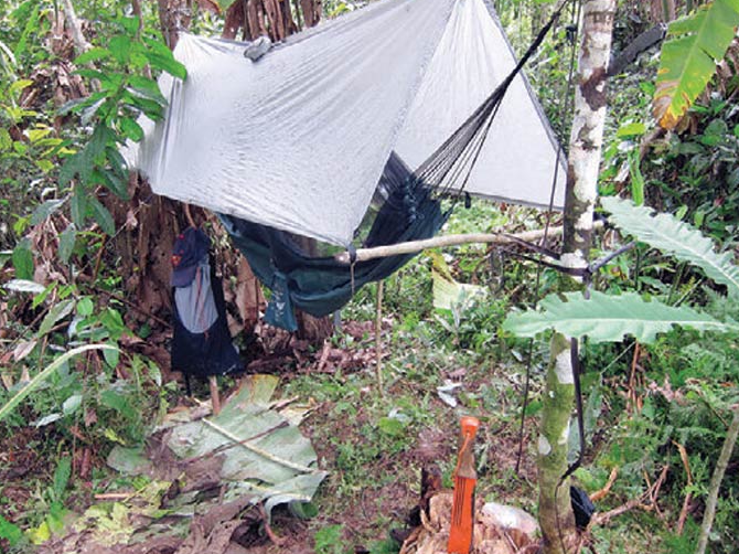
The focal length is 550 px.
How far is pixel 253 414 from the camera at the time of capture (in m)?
2.33

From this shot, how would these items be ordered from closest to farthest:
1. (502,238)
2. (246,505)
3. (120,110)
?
1. (502,238)
2. (246,505)
3. (120,110)

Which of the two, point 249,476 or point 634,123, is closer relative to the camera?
point 249,476

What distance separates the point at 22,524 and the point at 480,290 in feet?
7.28

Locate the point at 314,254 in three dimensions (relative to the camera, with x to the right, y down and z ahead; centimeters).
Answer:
(-23, -10, 234)

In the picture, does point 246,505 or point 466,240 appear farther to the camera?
point 246,505

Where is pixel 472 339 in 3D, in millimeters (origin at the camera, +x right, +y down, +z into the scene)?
(517, 312, 2760)

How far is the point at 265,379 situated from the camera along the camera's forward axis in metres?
2.50

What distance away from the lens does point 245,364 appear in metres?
2.72

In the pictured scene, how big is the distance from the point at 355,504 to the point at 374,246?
871 millimetres

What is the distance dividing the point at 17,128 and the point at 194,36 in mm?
1279

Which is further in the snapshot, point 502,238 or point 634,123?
point 634,123

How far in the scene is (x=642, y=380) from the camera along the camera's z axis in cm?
205

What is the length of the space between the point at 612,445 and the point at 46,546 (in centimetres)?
185

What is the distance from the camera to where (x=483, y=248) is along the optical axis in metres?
3.45

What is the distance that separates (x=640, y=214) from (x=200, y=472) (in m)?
1.72

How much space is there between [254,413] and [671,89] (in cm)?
190

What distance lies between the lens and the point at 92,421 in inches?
80.8

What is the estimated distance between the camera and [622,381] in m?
2.09

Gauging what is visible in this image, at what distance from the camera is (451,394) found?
2.40 metres

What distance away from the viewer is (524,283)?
9.62 ft

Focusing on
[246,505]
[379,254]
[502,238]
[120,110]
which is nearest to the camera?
[502,238]

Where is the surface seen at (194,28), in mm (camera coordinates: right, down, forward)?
(-1093, -1556, 3365)
